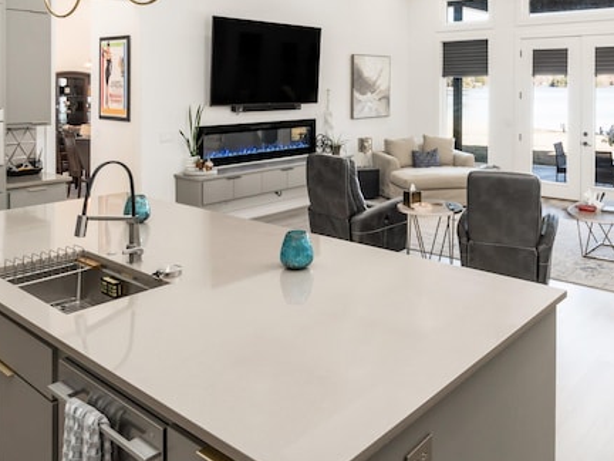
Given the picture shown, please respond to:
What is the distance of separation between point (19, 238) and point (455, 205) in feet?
12.1

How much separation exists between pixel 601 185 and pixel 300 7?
485 cm

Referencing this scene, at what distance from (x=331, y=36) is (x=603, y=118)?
399 cm

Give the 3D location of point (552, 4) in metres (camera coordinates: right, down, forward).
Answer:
(3.51, -3.23, 8.67)

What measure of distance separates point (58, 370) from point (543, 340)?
148 centimetres

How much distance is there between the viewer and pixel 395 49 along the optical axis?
397 inches

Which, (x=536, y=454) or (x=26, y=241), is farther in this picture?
(x=26, y=241)

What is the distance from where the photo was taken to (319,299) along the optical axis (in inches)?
82.9

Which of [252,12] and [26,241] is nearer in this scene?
[26,241]

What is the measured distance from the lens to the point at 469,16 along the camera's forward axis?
9629 mm

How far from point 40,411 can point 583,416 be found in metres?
2.47

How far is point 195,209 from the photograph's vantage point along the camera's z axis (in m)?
3.78

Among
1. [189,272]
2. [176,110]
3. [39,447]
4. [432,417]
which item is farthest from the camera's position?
[176,110]

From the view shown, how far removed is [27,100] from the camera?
212 inches

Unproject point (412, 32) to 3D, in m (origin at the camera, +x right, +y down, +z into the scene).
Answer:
(1.75, -3.29, 10.24)

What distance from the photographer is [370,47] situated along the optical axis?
958 cm

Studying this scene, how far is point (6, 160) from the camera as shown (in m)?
5.44

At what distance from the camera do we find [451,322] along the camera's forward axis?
1.88 meters

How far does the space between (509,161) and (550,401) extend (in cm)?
791

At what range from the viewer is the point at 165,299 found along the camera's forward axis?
2129mm

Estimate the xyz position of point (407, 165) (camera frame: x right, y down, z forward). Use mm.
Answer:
(1531, -987, 9503)

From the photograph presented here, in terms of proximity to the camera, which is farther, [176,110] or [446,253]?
[176,110]

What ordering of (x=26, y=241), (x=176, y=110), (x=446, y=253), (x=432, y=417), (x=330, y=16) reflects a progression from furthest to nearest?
(x=330, y=16)
(x=176, y=110)
(x=446, y=253)
(x=26, y=241)
(x=432, y=417)
